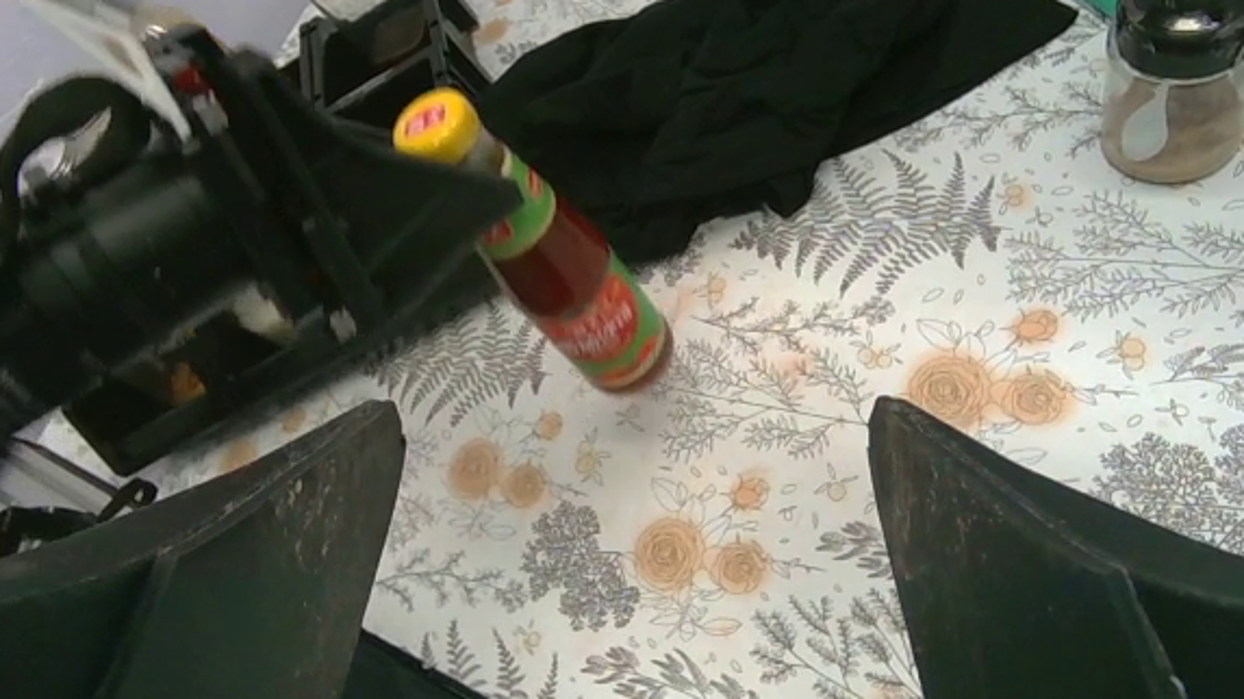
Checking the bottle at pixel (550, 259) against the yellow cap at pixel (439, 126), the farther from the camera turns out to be the bottle.
